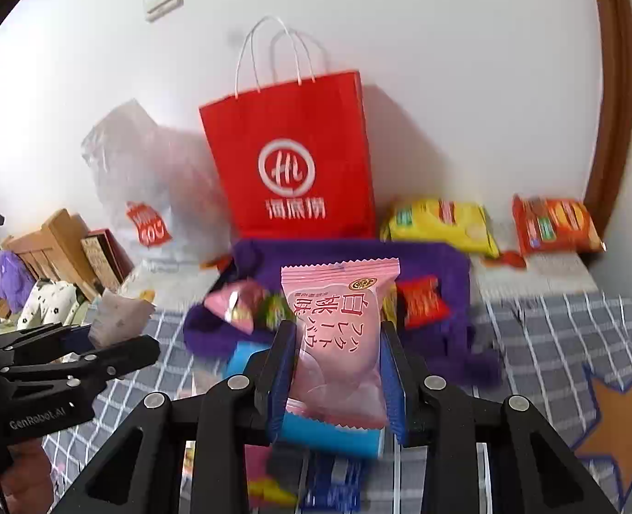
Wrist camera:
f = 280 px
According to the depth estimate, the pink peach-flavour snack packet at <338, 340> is 0.11 meters from the camera.
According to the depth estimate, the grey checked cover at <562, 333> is 0.25 meters from the camera.
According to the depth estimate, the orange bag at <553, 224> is 0.36 meters from the camera.
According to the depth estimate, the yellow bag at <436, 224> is 0.41 meters from the camera.
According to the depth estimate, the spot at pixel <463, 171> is 0.43 meters from the camera.
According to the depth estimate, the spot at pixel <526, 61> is 0.27 meters from the camera.
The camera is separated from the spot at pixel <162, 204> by 0.41 meters.
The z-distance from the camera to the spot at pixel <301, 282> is 0.13 meters.
